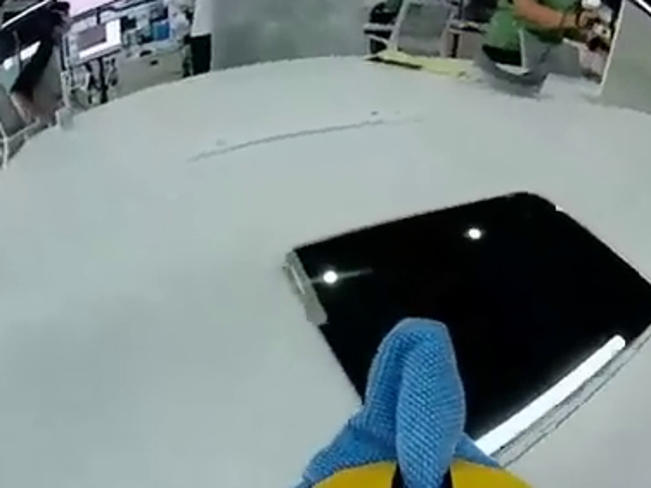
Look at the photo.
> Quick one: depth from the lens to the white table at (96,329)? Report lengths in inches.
7.5 in.
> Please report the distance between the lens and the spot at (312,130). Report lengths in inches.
16.3 in.
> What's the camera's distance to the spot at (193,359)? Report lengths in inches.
6.8 in.
